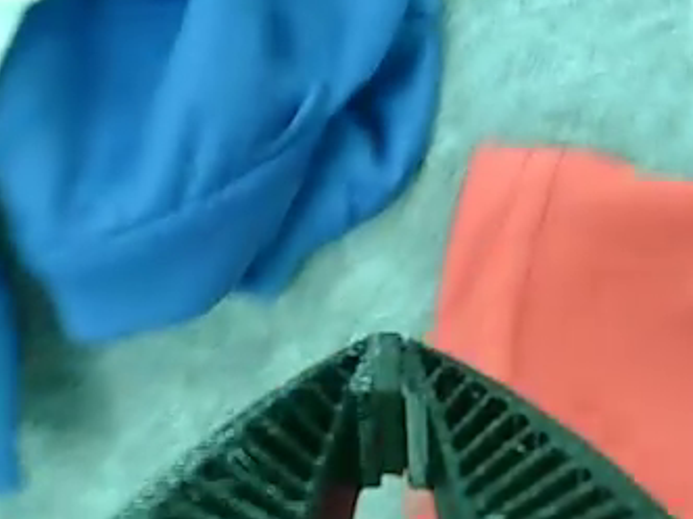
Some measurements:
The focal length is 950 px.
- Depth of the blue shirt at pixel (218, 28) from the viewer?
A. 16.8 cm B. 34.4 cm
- A.
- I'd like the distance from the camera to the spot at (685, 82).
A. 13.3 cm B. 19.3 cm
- B.
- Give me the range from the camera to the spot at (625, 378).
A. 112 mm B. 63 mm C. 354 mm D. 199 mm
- D.
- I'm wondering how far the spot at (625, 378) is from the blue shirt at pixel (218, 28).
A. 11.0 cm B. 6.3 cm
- A.
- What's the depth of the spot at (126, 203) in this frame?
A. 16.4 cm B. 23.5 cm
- A.
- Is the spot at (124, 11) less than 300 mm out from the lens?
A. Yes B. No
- A.
